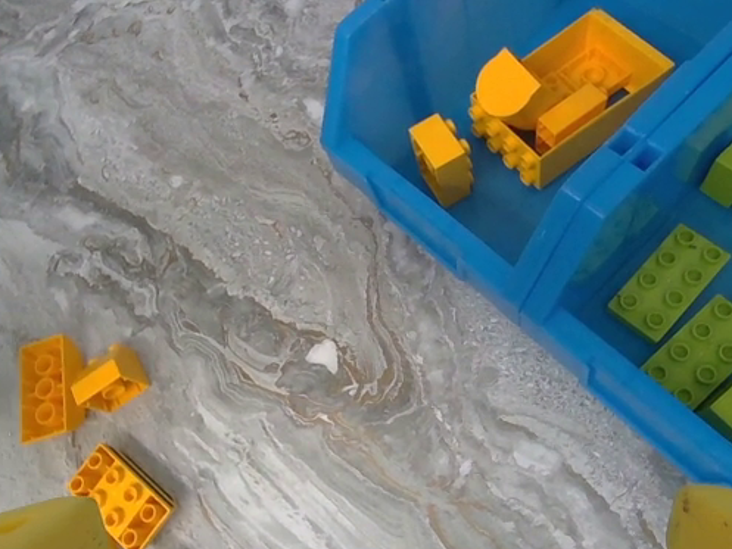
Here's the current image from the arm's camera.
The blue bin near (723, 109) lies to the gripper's right.
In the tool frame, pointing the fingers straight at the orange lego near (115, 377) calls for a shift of 16 centimeters to the left and 11 centimeters down.
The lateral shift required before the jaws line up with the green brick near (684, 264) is 16 centimeters to the right.
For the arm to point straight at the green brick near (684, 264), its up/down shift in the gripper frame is 4 centimeters down.
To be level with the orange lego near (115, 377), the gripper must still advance 22 centimeters.
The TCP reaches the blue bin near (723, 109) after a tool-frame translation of 15 centimeters to the right, 4 centimeters up and 19 centimeters forward.
